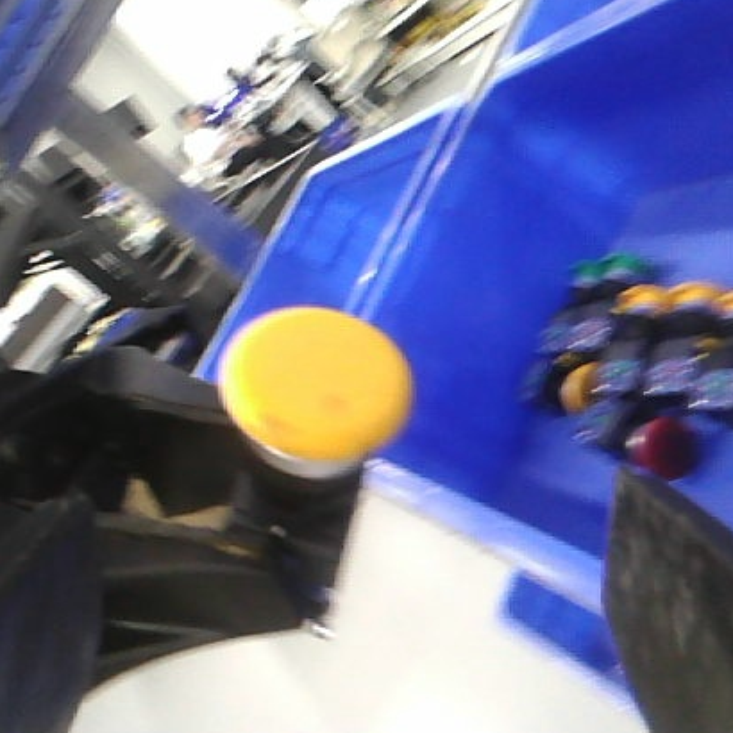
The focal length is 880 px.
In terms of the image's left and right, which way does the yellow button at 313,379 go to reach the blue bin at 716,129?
Right.
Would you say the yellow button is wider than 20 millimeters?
Yes.
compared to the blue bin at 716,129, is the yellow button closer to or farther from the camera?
Closer.
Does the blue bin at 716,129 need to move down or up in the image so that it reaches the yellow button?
Down.
